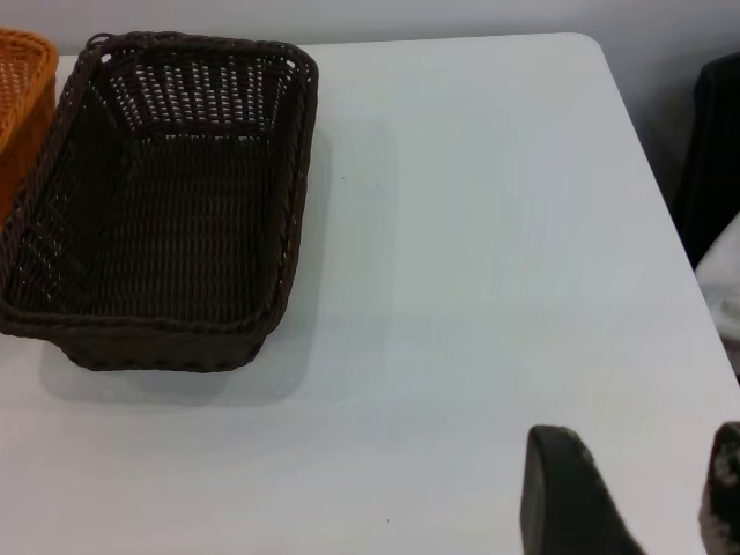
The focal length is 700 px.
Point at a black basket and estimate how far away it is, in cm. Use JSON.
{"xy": [162, 198], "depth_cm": 63.1}
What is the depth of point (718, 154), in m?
0.806
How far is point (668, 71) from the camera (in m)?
0.822
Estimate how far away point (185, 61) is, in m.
0.625
